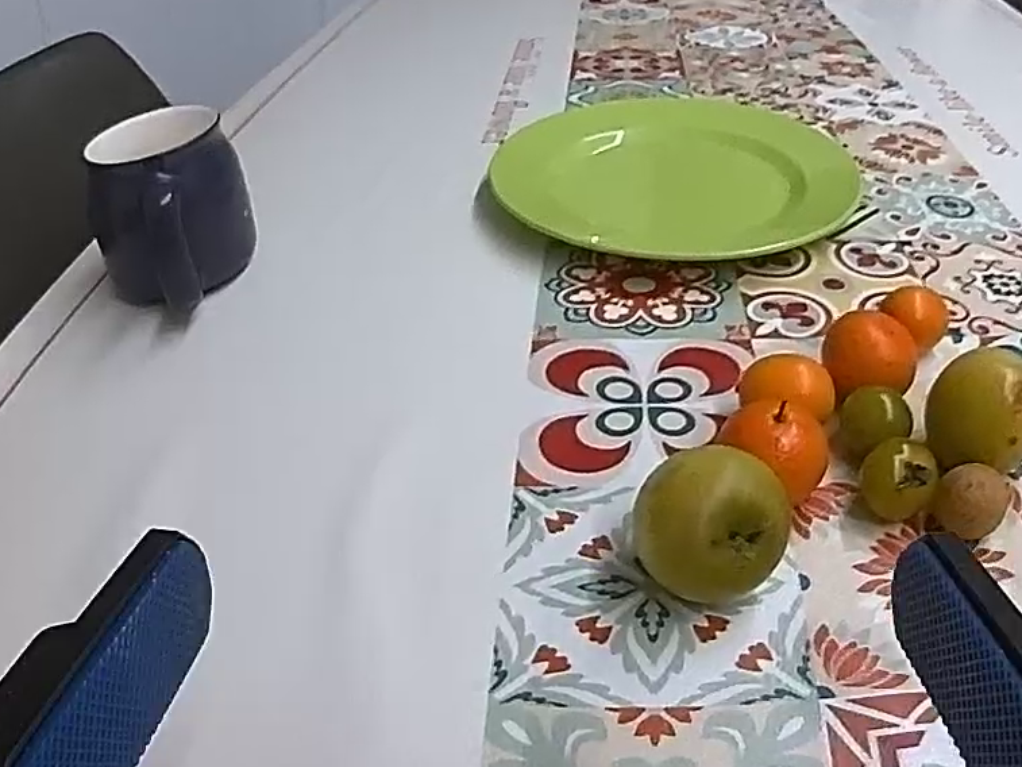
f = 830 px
Operator: Need the closer of the green apple seen at (713, 515) and the green plate seen at (662, 180) to the camera. Reply in plain English.
Robot: The green apple is closer to the camera.
Operator: How wide do my fingers need to spread to hold the green apple seen at (713, 515)? Reply in plain English.
Robot: Something like 4.8 centimetres.
